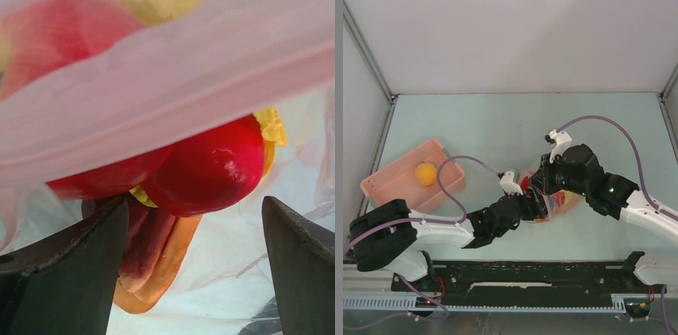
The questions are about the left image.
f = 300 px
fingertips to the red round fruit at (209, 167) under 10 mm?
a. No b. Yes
a
